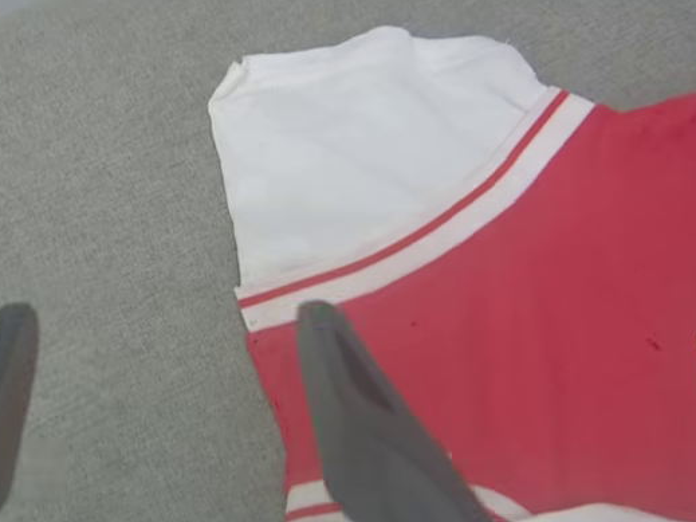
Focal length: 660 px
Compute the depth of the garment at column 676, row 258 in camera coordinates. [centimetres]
Approximately 30.0 cm.

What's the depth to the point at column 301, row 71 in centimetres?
Approximately 31.8 cm.

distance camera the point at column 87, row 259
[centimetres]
Approximately 27.7 cm.

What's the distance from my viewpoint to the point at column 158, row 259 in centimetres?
Approximately 27.9 cm.

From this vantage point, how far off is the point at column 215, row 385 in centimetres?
Approximately 25.9 cm.

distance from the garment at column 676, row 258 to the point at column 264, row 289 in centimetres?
Approximately 16.6 cm.

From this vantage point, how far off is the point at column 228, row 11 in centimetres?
Approximately 34.9 cm.

